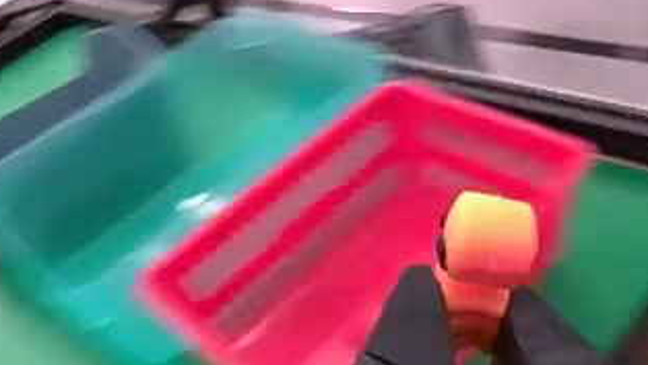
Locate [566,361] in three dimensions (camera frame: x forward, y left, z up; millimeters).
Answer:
(72, -27, -20)

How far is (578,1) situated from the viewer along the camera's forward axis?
203.8cm

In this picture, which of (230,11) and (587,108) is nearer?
(587,108)

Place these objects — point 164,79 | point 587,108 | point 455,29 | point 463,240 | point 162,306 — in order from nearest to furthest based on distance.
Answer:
point 463,240 < point 162,306 < point 587,108 < point 164,79 < point 455,29

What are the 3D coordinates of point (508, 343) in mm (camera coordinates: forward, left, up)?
(80, -23, -20)

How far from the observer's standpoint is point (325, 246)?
317 millimetres

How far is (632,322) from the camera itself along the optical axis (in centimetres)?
19.8

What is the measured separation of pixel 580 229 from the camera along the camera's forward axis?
11.67 inches

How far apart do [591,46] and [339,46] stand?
170.5cm

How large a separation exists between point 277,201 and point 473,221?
8.10 inches

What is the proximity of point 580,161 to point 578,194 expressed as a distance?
7.2 centimetres

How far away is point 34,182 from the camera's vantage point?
0.362 metres

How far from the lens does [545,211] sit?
0.244 m

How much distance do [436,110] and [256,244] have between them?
0.334 feet

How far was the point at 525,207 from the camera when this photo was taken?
0.097 metres

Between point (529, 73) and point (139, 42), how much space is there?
157.8cm

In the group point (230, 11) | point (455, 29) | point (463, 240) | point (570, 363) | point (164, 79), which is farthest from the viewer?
point (455, 29)

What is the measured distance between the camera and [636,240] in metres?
0.283

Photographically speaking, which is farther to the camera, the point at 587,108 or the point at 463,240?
the point at 587,108

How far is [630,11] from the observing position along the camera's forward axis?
1.925 metres

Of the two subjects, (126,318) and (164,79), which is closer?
(126,318)

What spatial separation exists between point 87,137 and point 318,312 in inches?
6.54

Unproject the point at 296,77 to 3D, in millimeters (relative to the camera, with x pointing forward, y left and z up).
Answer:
(405, 15, 62)
